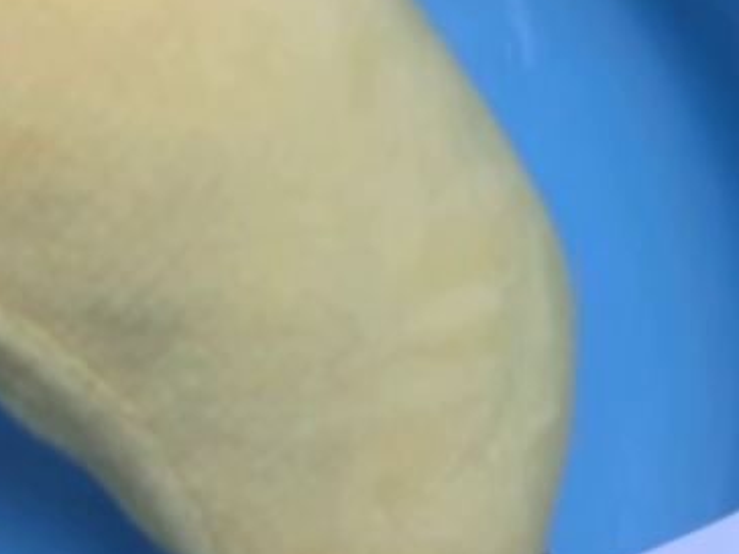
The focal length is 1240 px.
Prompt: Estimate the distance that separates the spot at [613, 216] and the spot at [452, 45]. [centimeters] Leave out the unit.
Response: 3.4

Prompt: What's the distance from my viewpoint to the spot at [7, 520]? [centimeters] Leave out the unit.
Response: 16.7

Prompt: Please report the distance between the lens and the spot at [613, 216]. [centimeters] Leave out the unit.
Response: 17.9

